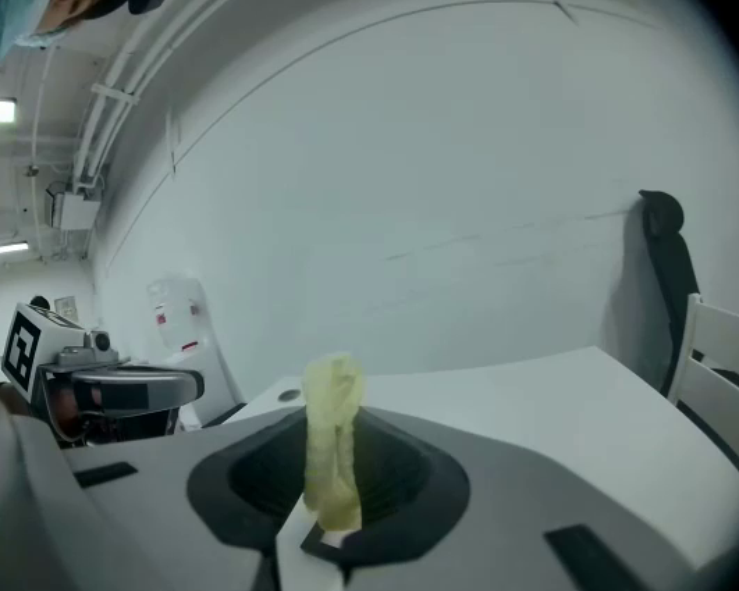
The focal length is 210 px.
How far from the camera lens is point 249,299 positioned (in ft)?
3.108

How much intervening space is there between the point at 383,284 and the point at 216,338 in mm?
1063

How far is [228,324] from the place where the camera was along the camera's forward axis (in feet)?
3.333

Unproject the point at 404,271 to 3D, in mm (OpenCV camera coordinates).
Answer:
(125, -84, 752)

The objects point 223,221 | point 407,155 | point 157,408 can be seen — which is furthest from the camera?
point 223,221

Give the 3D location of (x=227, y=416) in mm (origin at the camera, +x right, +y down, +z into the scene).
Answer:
(-836, 740, 983)

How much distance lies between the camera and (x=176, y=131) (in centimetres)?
91.8

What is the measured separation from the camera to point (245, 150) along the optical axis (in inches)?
32.50

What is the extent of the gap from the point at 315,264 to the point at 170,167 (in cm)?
140.7

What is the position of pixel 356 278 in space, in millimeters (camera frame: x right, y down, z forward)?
(-47, -64, 798)

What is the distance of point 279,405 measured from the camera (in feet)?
1.562

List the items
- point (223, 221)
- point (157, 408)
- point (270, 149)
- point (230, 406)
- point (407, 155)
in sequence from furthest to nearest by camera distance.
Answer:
point (230, 406) > point (223, 221) > point (270, 149) > point (407, 155) > point (157, 408)

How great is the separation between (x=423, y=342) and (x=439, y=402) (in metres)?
0.384

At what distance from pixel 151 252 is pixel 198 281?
76.8 cm

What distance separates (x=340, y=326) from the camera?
841 mm

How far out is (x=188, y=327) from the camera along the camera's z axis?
964 mm

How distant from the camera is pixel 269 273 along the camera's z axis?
0.895m

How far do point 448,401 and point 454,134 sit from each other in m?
0.833

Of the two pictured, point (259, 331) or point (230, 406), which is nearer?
point (259, 331)

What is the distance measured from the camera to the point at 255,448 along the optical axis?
0.056m

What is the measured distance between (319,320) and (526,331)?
2.606 ft

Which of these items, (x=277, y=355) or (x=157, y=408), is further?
(x=277, y=355)

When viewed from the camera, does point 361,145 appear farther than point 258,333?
No
